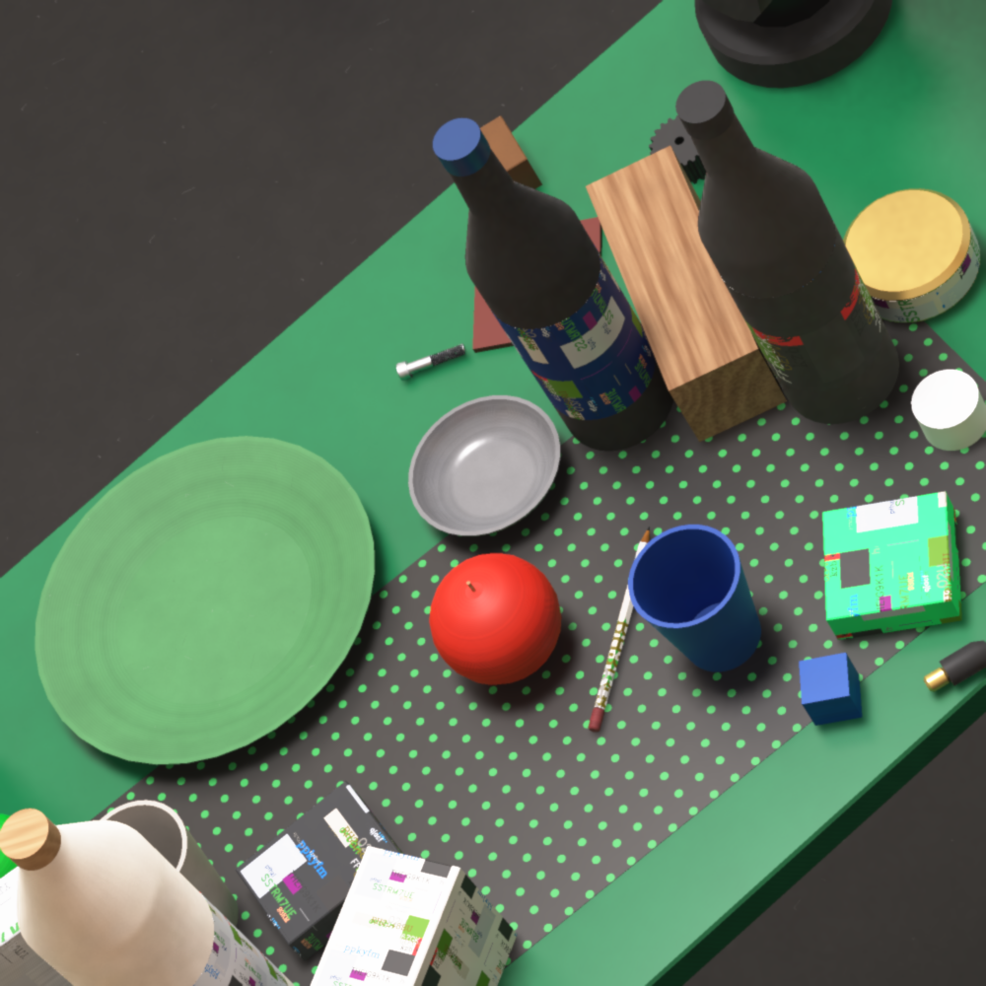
As the crow flies, the box at (891, 566) to the pencil at (613, 654) is 0.19 meters.
The box at (891, 566) sits 2.19 meters from the camera.
In this image, the depth of the pencil at (613, 654) is roughly 2.26 meters.
The photo places point (739, 317) at a depth of 2.28 meters.
The block at (830, 689) has a depth from the camera of 2.16 meters.
As the crow flies, point (739, 317) to the cup at (696, 596) is 0.18 meters.
Straight-line distance, the block at (830, 689) to point (167, 595): 0.49 meters.
The cup at (696, 596) sits 2.24 meters from the camera.
